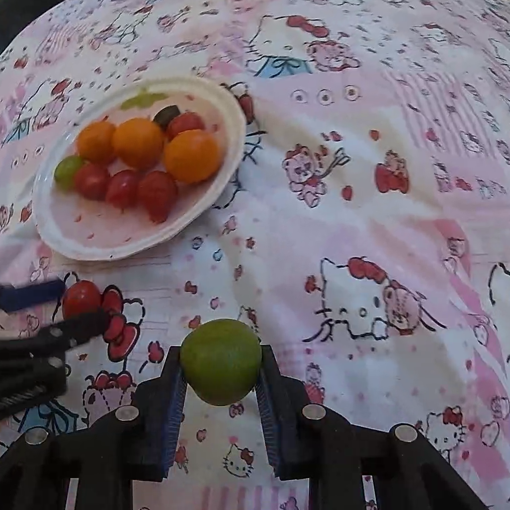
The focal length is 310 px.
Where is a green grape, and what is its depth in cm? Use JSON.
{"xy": [222, 362], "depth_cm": 10.3}
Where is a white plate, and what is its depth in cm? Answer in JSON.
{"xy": [133, 245], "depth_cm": 20.3}
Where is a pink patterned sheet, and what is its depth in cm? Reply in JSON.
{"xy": [408, 195], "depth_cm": 17.2}
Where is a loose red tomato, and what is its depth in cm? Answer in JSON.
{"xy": [82, 298], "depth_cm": 20.0}
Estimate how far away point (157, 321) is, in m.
0.199
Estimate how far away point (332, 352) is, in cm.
15.3
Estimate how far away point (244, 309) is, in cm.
18.0
